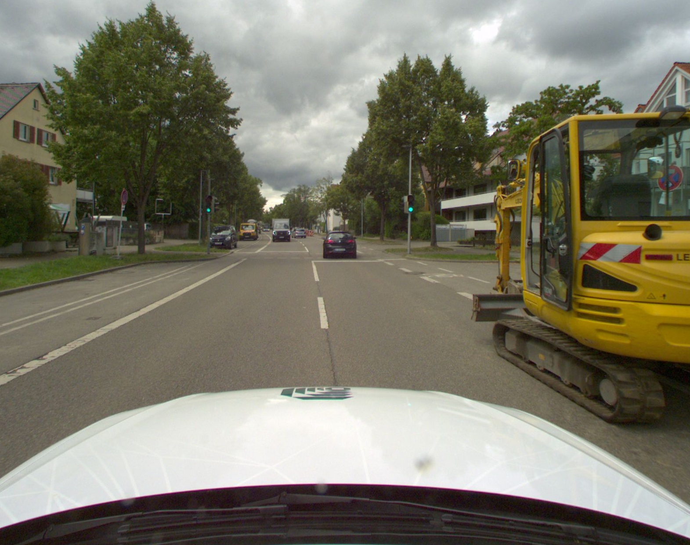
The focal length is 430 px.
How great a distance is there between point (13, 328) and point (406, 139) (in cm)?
2441

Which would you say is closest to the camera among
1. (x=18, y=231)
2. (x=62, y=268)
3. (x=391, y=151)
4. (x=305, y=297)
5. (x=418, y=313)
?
(x=418, y=313)

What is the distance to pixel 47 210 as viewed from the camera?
60.9 feet

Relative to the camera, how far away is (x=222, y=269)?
1623cm

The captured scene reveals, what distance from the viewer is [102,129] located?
16607 millimetres

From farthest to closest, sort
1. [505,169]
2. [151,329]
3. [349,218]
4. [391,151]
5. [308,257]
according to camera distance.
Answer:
[349,218]
[391,151]
[308,257]
[151,329]
[505,169]

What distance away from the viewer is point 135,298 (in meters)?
9.30

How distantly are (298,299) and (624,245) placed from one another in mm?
6605

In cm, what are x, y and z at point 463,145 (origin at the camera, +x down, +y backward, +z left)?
(-779, -2641, -724)

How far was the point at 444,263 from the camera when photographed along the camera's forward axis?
18.8 m

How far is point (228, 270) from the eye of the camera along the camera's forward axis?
51.8 feet

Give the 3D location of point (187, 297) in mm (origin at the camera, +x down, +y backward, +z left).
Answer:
(546, -9380, 3541)

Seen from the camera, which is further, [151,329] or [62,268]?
[62,268]

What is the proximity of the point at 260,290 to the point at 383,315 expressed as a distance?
3.94 metres

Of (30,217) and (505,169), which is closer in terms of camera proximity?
(505,169)

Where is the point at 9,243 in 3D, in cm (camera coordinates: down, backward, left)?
(-120, -1693, 1426)

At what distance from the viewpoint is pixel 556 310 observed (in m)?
4.08

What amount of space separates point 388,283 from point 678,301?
878 cm

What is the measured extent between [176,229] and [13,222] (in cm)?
3385

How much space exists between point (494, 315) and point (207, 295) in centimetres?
640

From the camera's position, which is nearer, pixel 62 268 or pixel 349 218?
pixel 62 268

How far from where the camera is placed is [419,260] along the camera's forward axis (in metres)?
20.5

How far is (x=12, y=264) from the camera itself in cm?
1459
